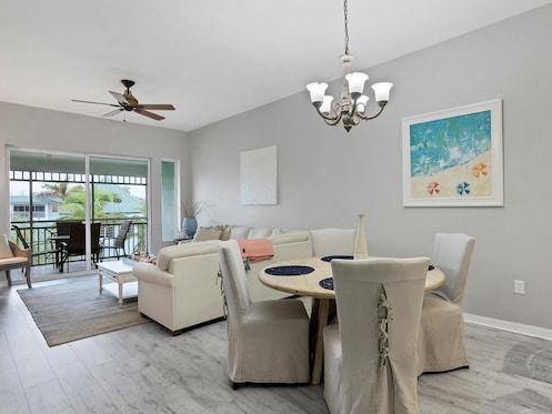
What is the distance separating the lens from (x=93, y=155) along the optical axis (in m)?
6.47

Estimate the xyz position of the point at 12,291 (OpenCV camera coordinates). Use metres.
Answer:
(-3.71, 1.20, 5.20)

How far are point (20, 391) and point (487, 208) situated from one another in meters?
3.89

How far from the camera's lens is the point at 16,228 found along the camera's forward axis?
5.94 meters

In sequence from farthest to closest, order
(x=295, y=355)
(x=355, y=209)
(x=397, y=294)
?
1. (x=355, y=209)
2. (x=295, y=355)
3. (x=397, y=294)

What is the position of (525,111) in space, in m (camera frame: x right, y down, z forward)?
(2.19, -0.84, 2.76)

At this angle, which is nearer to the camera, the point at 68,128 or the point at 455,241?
the point at 455,241

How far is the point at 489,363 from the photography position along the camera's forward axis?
2.36 metres

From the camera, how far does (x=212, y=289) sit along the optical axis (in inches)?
136

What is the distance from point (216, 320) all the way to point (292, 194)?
222 centimetres

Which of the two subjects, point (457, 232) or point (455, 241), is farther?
point (457, 232)

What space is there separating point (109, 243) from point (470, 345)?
21.0 feet

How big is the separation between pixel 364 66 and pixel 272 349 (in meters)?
3.33

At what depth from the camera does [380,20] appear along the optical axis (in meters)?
2.96

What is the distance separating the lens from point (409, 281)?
4.97 feet

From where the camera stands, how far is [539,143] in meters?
2.69

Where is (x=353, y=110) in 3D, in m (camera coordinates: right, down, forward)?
(0.60, -0.73, 2.52)

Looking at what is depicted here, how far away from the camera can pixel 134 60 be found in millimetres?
3951

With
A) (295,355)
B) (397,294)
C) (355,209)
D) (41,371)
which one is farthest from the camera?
(355,209)

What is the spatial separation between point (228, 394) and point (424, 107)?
3.19 metres

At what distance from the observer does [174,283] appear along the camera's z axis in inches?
125

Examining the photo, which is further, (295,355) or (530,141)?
(530,141)

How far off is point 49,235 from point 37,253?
43cm
